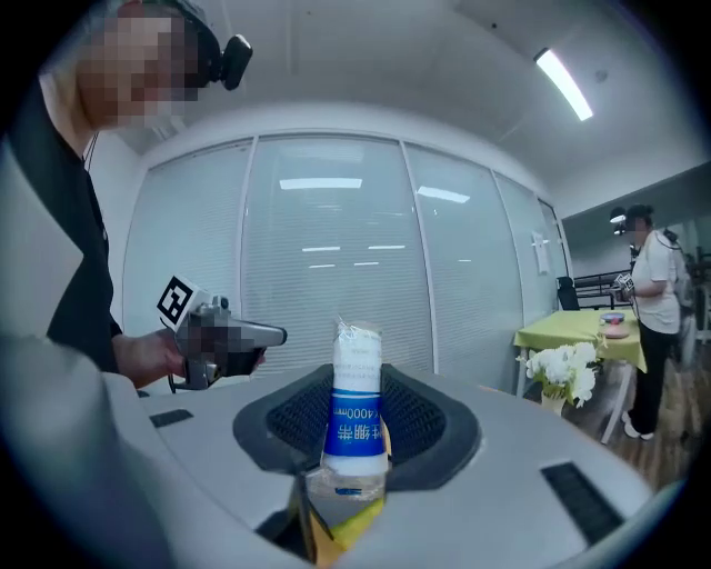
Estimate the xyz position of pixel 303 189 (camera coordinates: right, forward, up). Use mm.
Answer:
(-321, 928, 578)

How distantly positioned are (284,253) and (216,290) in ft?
1.47

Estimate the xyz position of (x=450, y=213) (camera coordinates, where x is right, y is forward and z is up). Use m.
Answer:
(0.706, 1.111, 0.523)

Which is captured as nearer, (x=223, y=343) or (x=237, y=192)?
(x=223, y=343)

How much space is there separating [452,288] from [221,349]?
119.8 centimetres

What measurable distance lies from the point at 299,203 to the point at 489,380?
191.2cm

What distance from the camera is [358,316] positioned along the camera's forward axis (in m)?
0.91

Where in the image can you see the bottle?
(357, 411)

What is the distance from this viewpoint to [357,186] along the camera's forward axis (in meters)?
0.99

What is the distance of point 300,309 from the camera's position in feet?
2.82

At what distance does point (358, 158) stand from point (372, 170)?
0.463 feet

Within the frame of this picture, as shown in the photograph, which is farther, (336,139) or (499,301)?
(499,301)

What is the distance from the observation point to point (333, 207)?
95.0 centimetres

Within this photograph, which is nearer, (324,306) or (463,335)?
(324,306)

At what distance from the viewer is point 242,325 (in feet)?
0.62

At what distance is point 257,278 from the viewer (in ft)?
2.73

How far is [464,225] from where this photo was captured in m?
1.13

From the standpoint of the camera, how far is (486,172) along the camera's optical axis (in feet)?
4.25
